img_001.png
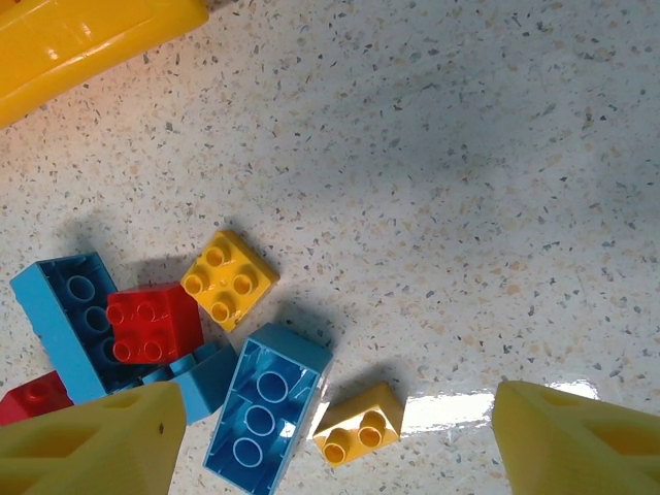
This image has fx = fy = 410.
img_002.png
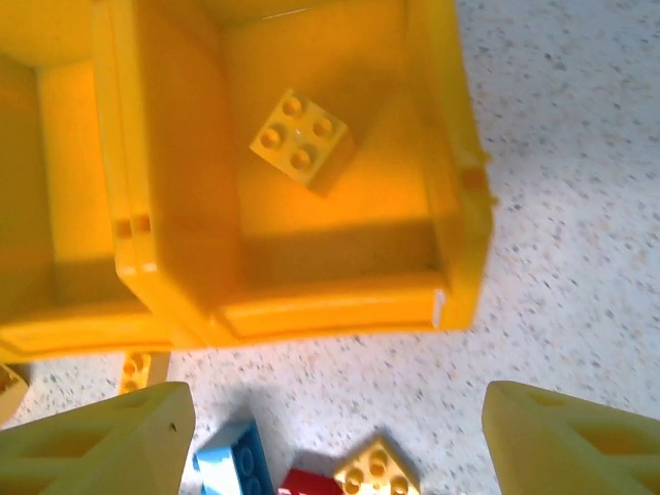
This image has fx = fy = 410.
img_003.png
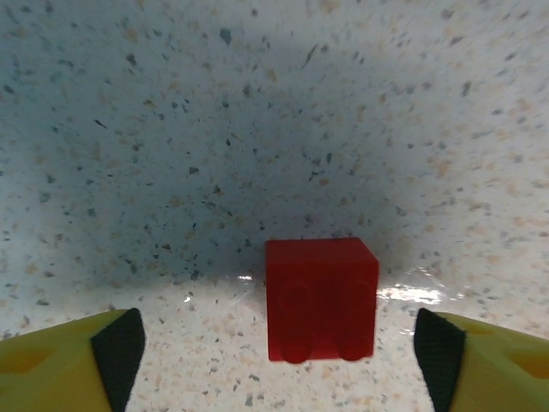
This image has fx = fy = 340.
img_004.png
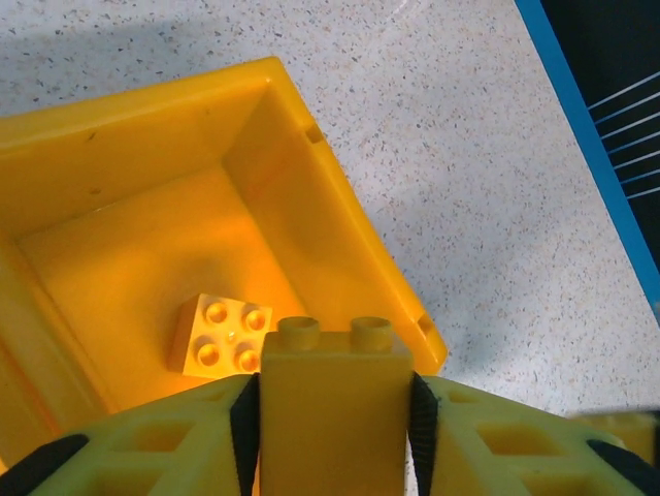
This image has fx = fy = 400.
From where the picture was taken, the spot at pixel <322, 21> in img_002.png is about 209 mm away.
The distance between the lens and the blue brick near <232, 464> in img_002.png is 190 mm.
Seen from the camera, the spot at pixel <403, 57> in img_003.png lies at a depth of 97 mm.
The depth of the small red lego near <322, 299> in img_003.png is 92 mm.
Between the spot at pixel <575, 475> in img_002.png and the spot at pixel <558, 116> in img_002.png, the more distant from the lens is the spot at pixel <558, 116> in img_002.png.
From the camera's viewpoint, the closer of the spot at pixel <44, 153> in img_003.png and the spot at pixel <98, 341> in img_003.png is the spot at pixel <98, 341> in img_003.png.
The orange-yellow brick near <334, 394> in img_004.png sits 85 mm from the camera.
